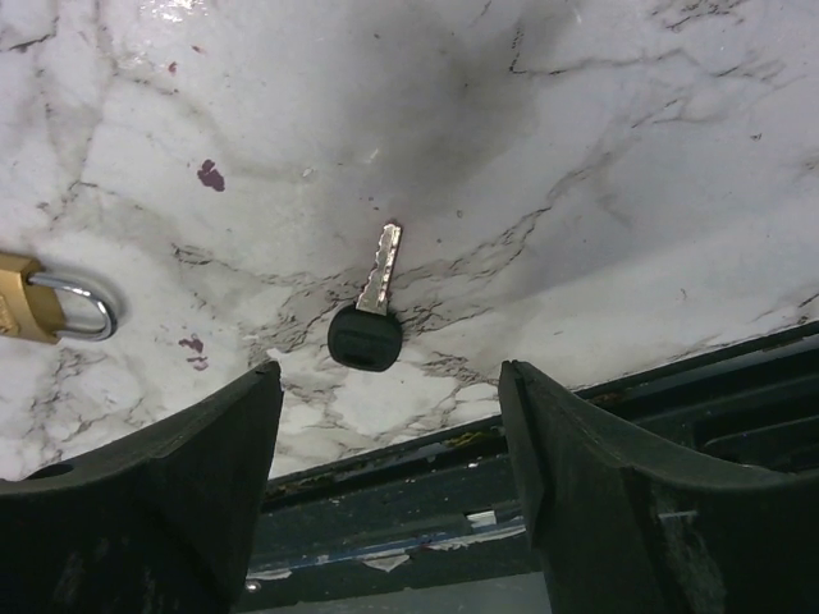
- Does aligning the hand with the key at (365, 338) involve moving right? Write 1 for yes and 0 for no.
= 0
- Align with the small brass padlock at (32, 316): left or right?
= left
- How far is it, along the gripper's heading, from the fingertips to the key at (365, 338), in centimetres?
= 2.7
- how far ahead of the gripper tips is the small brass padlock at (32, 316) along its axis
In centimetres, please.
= 3.2
